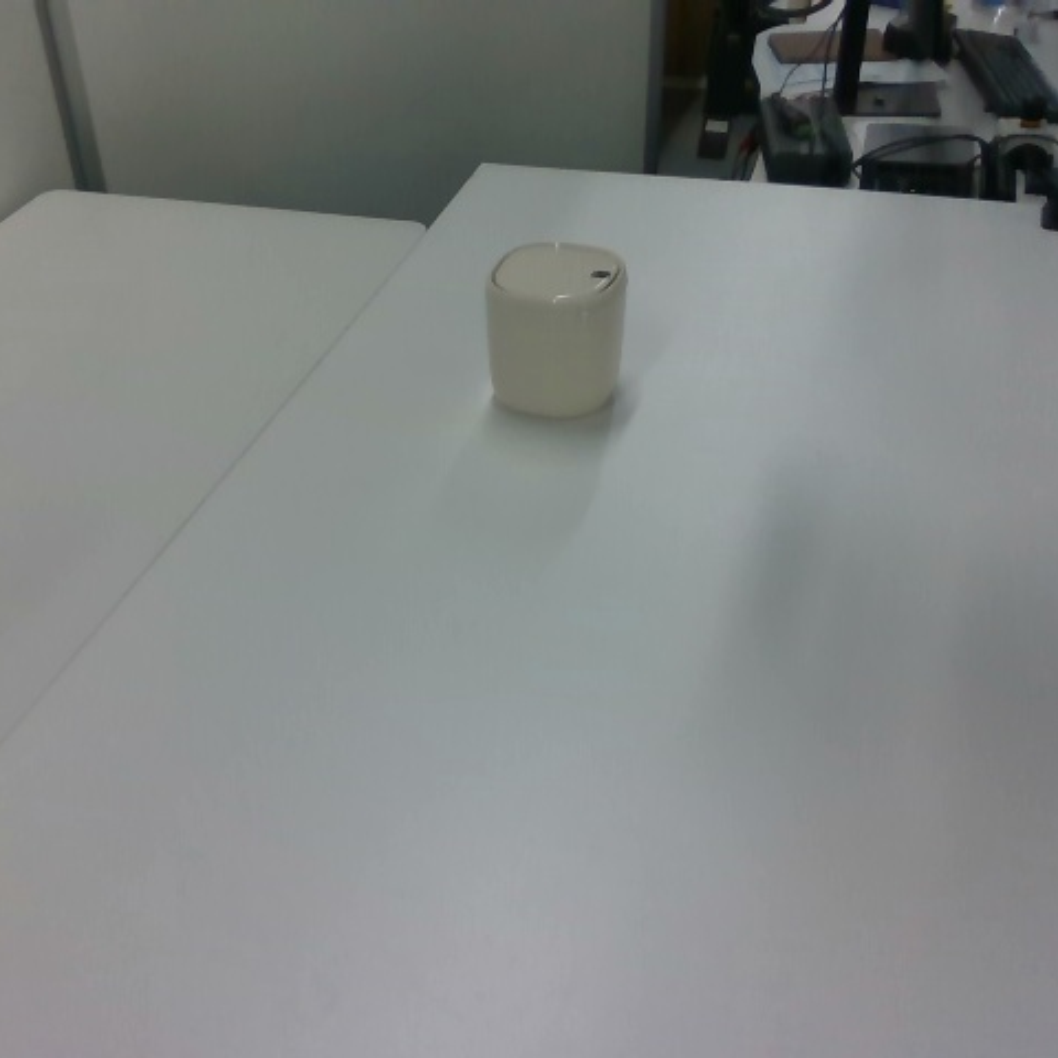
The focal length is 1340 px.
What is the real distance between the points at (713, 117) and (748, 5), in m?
0.082
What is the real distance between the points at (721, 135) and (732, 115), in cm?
3.1
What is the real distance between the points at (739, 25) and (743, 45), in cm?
3.1
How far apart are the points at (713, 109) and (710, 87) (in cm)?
1.7
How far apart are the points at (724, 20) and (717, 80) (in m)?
0.046
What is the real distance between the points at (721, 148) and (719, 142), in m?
0.006
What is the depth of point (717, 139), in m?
1.031
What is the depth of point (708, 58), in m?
1.012
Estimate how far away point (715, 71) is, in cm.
98.1
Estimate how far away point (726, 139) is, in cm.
103.7
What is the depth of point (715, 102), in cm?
99.9
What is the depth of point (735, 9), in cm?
98.0
